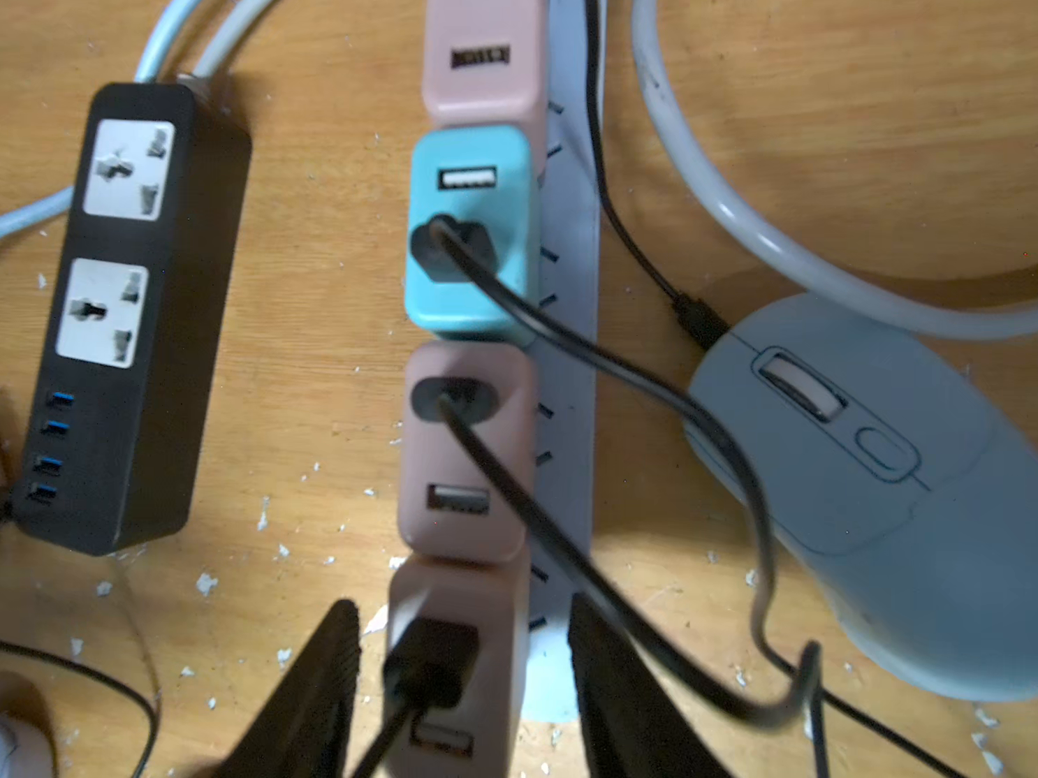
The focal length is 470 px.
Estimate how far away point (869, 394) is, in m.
0.114
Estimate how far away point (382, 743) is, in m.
0.070
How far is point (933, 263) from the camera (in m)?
0.139
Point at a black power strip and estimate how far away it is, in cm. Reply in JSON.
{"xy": [102, 496], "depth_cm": 16.1}
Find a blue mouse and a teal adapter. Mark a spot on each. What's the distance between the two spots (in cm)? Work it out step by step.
Blue mouse: at (954, 552), depth ≈ 10.3 cm
Teal adapter: at (474, 182), depth ≈ 9.4 cm
Difference across the image ≈ 12.9 cm
Depth difference = 10.3 − 9.4 = 0.9 cm
Distance = √(difference across the image² + depth difference²) = √(12.9² + 0.9²) = 12.9 cm
